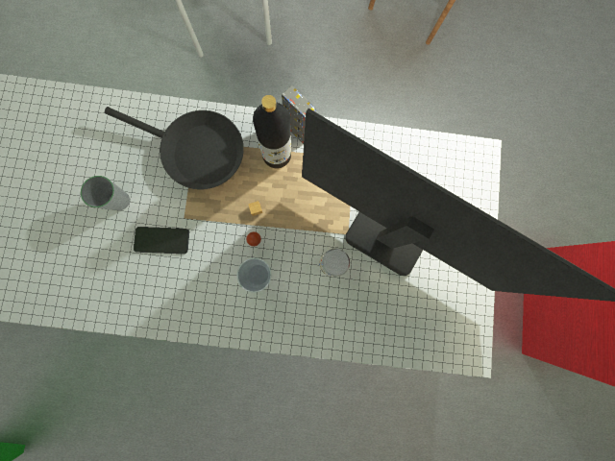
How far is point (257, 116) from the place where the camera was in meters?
0.744

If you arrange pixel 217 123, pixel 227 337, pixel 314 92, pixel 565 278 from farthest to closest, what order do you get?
1. pixel 314 92
2. pixel 217 123
3. pixel 227 337
4. pixel 565 278

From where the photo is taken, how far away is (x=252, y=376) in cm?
158.3

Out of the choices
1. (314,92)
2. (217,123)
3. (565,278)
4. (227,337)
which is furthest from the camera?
(314,92)

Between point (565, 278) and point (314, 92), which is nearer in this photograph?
point (565, 278)

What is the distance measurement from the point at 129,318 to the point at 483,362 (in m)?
1.019

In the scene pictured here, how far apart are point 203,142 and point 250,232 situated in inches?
12.46

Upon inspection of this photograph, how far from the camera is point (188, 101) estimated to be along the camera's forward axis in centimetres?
101.4

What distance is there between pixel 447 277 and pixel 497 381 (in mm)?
1033

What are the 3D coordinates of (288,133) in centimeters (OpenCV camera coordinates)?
(-4.6, -23.9, 80.3)

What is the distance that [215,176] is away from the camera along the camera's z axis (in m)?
0.980

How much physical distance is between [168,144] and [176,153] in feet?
0.105

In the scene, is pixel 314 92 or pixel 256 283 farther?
pixel 314 92

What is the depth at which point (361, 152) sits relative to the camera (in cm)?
56.4

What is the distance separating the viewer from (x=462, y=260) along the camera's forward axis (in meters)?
0.794

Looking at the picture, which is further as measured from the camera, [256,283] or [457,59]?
[457,59]

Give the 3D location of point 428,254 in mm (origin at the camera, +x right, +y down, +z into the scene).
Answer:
(360, 73, 980)

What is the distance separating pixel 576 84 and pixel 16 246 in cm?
266.4

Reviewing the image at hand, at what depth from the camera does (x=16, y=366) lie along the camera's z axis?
154.8cm

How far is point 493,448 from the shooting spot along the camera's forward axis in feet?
5.188

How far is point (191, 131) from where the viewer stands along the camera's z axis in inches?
39.18

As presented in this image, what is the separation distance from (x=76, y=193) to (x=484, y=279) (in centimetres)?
115.8

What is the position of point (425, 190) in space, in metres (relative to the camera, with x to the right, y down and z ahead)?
(0.202, -0.068, 0.563)
